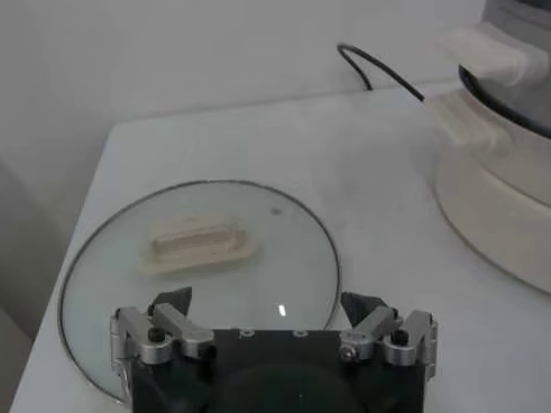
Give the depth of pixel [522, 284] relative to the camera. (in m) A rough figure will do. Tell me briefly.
The distance from the camera to pixel [522, 284] is 0.36m.
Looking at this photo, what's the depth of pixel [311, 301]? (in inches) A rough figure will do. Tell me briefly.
The camera is separated from pixel [311, 301] by 14in.
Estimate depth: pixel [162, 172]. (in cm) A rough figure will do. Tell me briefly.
Along the camera's viewing axis, pixel [162, 172] is 50cm out.
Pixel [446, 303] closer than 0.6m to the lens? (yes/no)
Yes.
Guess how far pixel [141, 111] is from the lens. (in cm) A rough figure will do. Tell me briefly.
The z-distance from the camera to pixel [141, 111] is 61cm.
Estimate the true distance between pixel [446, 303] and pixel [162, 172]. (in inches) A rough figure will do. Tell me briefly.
distance from pixel [446, 303] to pixel [162, 172] is roughly 15in
